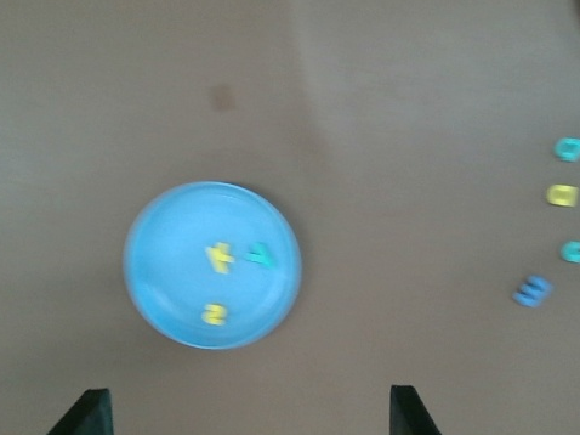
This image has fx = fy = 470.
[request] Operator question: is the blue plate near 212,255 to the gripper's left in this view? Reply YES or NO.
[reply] YES
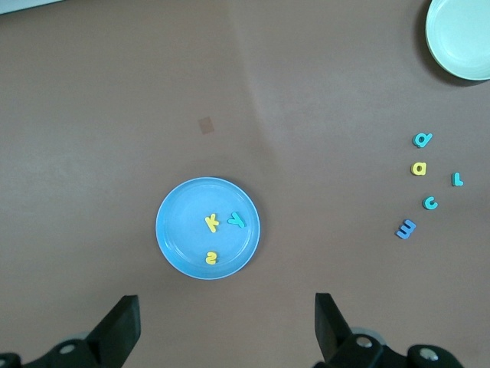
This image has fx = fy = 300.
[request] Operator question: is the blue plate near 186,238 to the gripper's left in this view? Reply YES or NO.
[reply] YES
